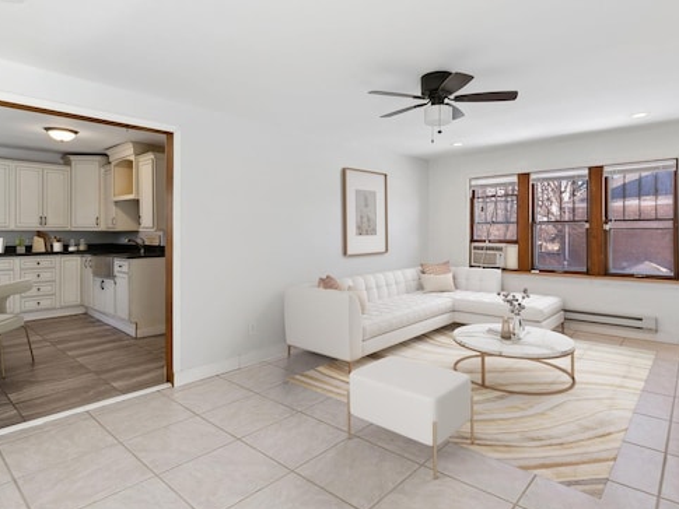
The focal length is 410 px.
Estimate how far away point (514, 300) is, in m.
3.838
